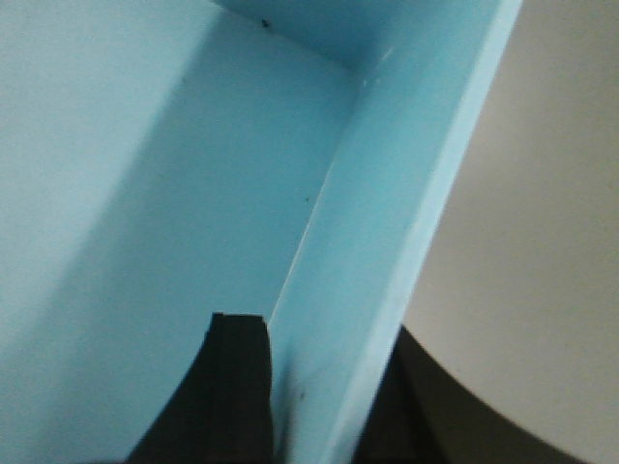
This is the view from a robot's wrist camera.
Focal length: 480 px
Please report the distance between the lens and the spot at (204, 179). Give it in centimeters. approximately 18.4 centimeters
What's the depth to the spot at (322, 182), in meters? approximately 0.194 meters
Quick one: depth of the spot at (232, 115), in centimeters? approximately 19.0 centimeters
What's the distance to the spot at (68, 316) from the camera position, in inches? approximately 6.8 inches
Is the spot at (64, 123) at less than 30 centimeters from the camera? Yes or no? yes
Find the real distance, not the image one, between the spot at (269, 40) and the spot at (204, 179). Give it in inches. approximately 2.8 inches
